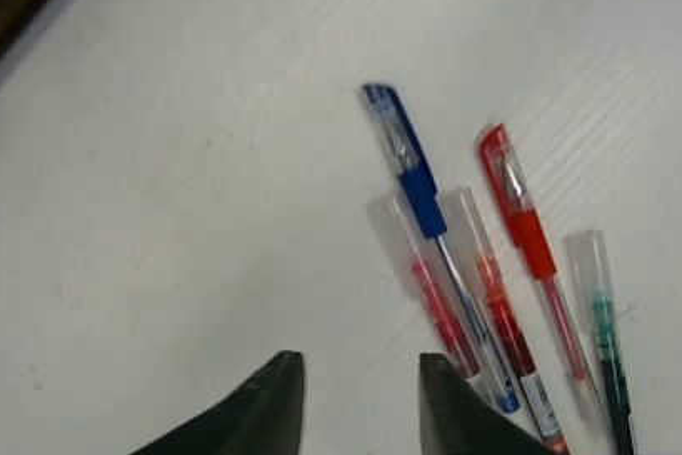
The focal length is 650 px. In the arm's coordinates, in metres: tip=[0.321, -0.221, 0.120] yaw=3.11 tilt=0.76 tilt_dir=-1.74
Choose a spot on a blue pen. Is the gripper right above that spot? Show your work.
Blue pen: at (411, 170)
Going straight down, the gripper lands at: (335, 294)
Error right in the image ≈ 0.030 m
Error up in the image ≈ 0.050 m
Image right, in the arm's axes = (cos(yaw), sin(yaw)) = (cos(3.11), sin(3.11)) = (-1.000, 0.032)
Image up, in the arm's axes = (-sin(yaw), cos(yaw)) = (-0.032, -1.000)
Move = error right × image right + error up × image up = 0.030 × (-1.000, 0.032) + 0.050 × (-0.032, -1.000) = (-0.032, -0.049) m
Goal = tip + move = (0.321, -0.221) + (-0.032, -0.049) = (0.289, -0.270) m
Distance to move = √((-0.032)² + (-0.049)²) = 0.059 m
Lined up (within 0.02 m)? 0.059 ≥ 0.02, so no
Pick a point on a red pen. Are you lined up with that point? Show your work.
Red pen: at (504, 174)
Going straight down, the gripper lands at: (335, 294)
Error right in the image ≈ 0.069 m
Error up in the image ≈ 0.048 m
Image right, in the arm's axes = (cos(yaw), sin(yaw)) = (cos(3.11), sin(3.11)) = (-1.000, 0.032)
Image up, in the arm's axes = (-sin(yaw), cos(yaw)) = (-0.032, -1.000)
Move = error right × image right + error up × image up = 0.069 × (-1.000, 0.032) + 0.048 × (-0.032, -1.000) = (-0.071, -0.046) m
Goal = tip + move = (0.321, -0.221) + (-0.071, -0.046) = (0.250, -0.267) m
Distance to move = √((-0.071)² + (-0.046)²) = 0.085 m
Lined up (within 0.02 m)? 0.085 ≥ 0.02, so no
